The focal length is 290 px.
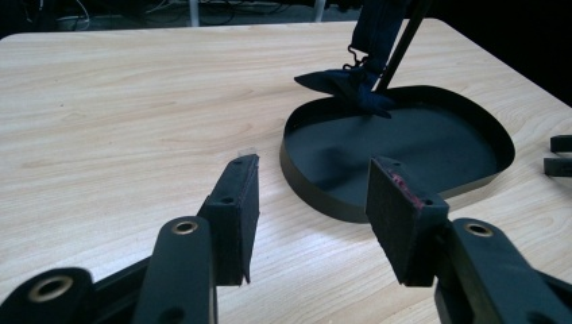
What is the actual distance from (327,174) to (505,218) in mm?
202

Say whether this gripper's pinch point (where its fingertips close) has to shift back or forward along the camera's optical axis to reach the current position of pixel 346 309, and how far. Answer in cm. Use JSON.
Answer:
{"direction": "forward", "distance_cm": 11.4}

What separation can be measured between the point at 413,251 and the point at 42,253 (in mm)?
261

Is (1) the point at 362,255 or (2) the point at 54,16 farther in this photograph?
(2) the point at 54,16

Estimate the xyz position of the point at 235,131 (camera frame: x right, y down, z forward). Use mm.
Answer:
(-57, -35, 331)

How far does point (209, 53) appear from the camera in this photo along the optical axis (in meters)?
0.42

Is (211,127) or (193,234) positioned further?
(211,127)

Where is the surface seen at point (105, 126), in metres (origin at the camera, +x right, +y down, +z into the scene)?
(-0.189, -0.038, 0.305)

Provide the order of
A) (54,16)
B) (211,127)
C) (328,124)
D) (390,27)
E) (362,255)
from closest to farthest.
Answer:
(390,27) → (362,255) → (211,127) → (328,124) → (54,16)

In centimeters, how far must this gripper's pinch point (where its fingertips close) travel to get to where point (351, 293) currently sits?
16.4

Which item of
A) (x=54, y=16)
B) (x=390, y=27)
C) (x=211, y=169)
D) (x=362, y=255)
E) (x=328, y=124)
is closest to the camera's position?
(x=390, y=27)

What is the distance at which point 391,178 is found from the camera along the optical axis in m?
0.09

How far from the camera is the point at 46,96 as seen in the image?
0.32 metres

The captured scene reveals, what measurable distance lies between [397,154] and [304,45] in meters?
0.25

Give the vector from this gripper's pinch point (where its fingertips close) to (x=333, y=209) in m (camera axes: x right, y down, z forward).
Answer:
(0.034, 0.036, 0.156)

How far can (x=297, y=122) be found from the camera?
1.130ft

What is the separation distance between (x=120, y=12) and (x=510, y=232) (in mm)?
1740

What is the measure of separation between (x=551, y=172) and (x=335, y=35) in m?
0.38

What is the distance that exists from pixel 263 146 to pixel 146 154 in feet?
0.39

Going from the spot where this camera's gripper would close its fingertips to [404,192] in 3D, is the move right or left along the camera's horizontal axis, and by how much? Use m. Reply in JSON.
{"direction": "right", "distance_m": 0.022}

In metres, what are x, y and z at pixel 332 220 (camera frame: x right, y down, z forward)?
(0.044, 0.055, 0.278)

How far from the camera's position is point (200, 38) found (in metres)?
0.45

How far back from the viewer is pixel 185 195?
10.59 inches

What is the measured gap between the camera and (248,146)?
321mm

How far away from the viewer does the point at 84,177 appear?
0.26 meters

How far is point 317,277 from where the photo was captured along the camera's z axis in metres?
0.24
